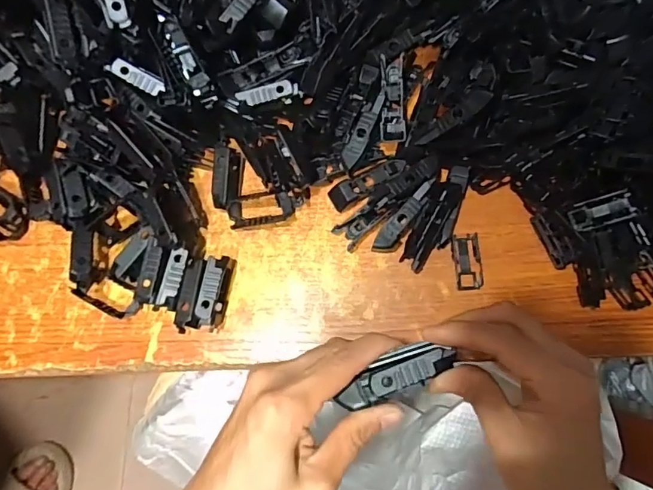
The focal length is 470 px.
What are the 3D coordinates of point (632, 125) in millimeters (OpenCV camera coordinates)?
(197, -76, 282)

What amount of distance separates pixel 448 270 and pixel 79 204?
26.5 cm

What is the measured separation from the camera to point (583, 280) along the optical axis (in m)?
0.324

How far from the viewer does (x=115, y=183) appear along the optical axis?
1.145ft

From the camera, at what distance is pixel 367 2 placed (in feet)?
1.043

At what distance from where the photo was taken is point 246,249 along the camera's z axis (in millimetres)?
359

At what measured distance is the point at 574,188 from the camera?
0.306 metres

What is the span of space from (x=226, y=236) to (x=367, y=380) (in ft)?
0.541

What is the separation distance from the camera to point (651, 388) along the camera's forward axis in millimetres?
776

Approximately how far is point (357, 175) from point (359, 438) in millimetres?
186

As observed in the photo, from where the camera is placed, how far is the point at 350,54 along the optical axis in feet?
1.094

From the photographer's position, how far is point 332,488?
235 mm

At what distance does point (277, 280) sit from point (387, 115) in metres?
0.149

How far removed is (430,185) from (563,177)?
9.2cm

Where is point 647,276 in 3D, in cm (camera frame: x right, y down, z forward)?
(23.3, 2.3, 32.6)

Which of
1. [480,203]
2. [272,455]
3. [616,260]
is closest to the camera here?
[272,455]

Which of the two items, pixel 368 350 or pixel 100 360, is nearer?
pixel 368 350

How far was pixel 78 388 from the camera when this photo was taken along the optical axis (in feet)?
3.135

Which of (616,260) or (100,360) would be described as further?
(100,360)

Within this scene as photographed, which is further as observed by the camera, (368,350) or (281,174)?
(281,174)

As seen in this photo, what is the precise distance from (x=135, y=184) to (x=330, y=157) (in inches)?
5.53

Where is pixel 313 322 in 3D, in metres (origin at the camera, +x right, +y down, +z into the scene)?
(-0.008, 0.054, 0.344)

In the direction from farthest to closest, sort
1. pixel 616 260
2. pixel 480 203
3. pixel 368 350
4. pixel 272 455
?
pixel 480 203 > pixel 616 260 > pixel 368 350 > pixel 272 455
